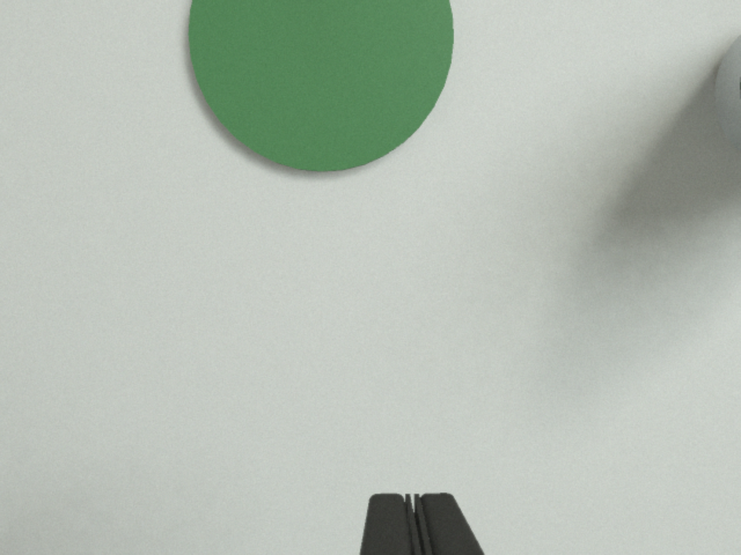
<question>In 3D, how far are the fingertips from pixel column 474, row 481? Use a full sentence.</question>
<answer>The Euclidean distance from the gripper fingertips to pixel column 474, row 481 is 12.8 cm.</answer>
<question>Still short of the coaster @ column 321, row 74 after the jaws advance 7.1 cm straight ahead? Return a boolean.</question>
<answer>true</answer>
<question>How far am I from pixel column 205, row 459, measured at the fingertips? Use a full sentence.</question>
<answer>The separation between the fingertips and pixel column 205, row 459 measures 14.0 cm.</answer>
<question>Gripper aimed at the coaster @ column 321, row 74, within 5 cm? Return a boolean.</question>
<answer>false</answer>
<question>How far across, left or right, is pixel column 576, row 49 from the jaws? Use a full sentence.</question>
<answer>The arm's lateral step to align the jaws with pixel column 576, row 49 is 6.8 cm to the right.</answer>
<question>Quick check: fingertips to pixel column 576, row 49, along the approach axis, how far? Use a full sentence.</question>
<answer>To be level with pixel column 576, row 49, the gripper must still advance 11.7 cm.</answer>
